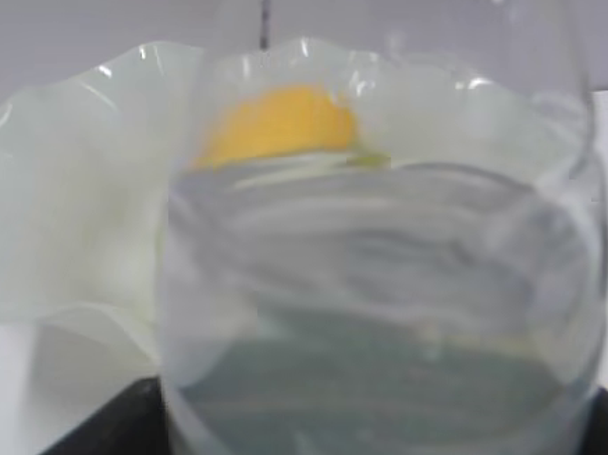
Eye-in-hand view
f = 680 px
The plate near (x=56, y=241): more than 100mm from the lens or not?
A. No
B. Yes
B. Yes
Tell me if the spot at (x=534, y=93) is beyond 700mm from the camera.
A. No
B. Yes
A. No
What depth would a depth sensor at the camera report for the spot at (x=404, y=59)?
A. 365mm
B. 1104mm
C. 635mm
A. 365mm
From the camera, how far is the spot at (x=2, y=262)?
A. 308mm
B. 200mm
B. 200mm
